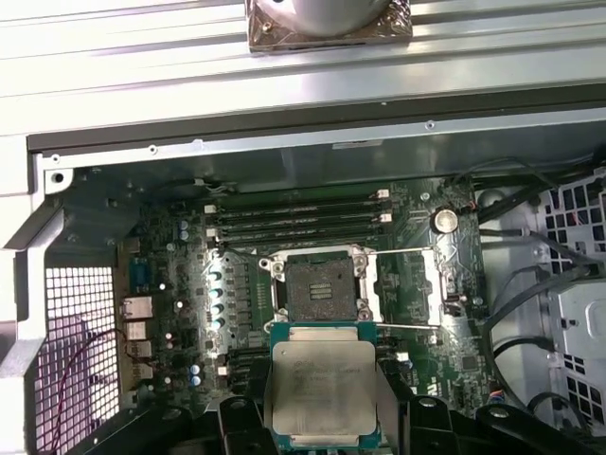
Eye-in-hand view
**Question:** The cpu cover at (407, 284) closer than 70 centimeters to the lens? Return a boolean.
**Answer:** True

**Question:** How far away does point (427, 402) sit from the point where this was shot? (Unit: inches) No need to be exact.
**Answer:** Looks like 5 inches.

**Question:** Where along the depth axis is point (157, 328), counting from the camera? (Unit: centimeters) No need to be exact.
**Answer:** That's 32 centimeters.

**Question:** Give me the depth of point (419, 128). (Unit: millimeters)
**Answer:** 184 millimeters, roughly.

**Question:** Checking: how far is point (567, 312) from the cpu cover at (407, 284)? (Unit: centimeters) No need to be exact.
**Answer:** That's roughly 12 centimeters.

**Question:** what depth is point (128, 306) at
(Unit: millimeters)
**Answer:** Roughly 300 millimeters from the viewpoint.

